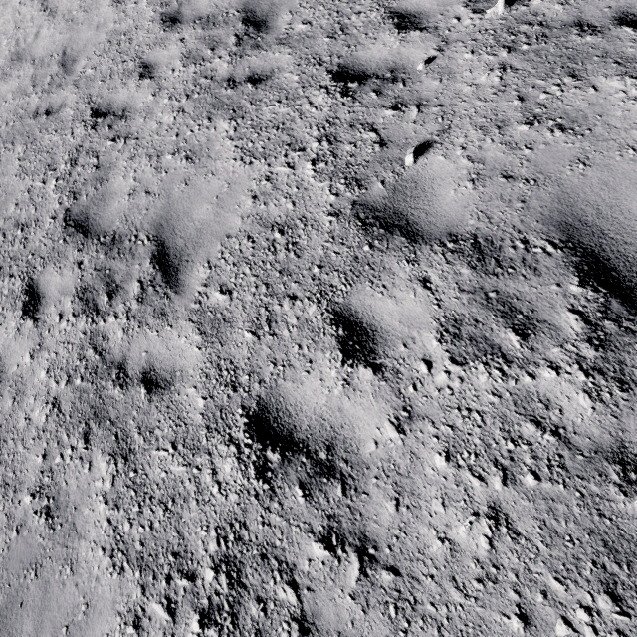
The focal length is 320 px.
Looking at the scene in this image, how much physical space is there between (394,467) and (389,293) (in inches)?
53.9

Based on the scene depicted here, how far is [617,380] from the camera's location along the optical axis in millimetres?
2104

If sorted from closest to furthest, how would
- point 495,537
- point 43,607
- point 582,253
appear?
point 495,537
point 582,253
point 43,607

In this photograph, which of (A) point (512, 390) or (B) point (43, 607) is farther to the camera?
(B) point (43, 607)

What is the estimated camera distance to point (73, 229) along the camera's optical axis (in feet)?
14.1

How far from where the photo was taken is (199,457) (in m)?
2.71

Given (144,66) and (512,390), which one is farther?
(144,66)

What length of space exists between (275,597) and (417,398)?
171cm

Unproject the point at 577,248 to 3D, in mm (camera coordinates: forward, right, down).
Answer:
(2461, 2003, -542)

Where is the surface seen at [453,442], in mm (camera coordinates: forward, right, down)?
(2238, 948, 871)

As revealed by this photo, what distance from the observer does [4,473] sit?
3.20 metres

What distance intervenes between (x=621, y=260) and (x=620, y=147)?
1080mm

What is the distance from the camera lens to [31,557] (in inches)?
110

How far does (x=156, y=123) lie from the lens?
4609 millimetres

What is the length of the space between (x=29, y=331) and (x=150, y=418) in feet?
7.30

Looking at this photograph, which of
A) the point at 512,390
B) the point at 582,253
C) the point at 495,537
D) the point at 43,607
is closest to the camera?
the point at 495,537

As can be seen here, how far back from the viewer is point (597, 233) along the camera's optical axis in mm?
2461

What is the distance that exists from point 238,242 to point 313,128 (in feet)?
5.33

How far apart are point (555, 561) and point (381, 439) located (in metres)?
1.18

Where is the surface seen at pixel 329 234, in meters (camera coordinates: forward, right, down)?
(3.13, 0.11, -0.83)

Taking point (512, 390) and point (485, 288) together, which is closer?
point (512, 390)

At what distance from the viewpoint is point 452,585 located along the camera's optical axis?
1.98 m

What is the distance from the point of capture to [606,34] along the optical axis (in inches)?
122
